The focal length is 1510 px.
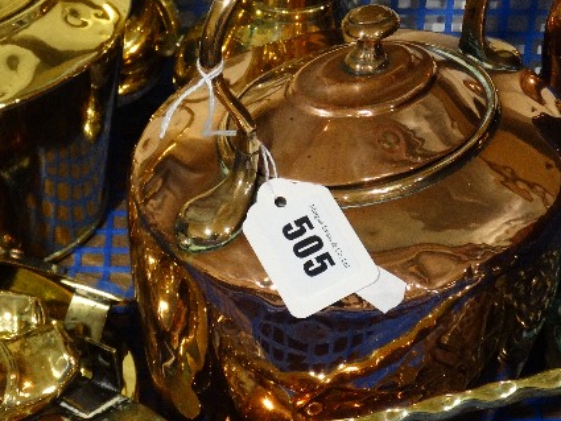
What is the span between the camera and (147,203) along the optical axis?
2.62 ft

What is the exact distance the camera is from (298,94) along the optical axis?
2.62ft

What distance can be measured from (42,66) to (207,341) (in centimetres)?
23

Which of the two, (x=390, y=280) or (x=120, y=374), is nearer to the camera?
(x=390, y=280)

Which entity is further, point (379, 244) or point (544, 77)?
point (544, 77)

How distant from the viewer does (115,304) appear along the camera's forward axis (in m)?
0.98

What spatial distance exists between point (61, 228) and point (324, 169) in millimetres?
328

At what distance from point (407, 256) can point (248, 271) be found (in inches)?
3.1

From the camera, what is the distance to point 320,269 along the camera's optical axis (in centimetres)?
74

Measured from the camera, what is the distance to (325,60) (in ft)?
2.67

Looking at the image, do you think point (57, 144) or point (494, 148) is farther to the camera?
point (57, 144)

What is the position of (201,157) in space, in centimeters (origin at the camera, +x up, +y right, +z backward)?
(3, -4, -80)

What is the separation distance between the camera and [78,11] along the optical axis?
97 centimetres

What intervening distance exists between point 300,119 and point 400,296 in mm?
111

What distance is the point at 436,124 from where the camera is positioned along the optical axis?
78 cm

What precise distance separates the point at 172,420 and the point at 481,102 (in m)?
0.27

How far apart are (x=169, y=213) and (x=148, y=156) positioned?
0.17 ft

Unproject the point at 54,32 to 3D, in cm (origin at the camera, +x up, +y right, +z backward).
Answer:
(11, -14, -95)

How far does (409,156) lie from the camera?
2.53 feet

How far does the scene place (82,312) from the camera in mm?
969

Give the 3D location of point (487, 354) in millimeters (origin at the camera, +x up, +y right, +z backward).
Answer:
(-78, 112, -814)
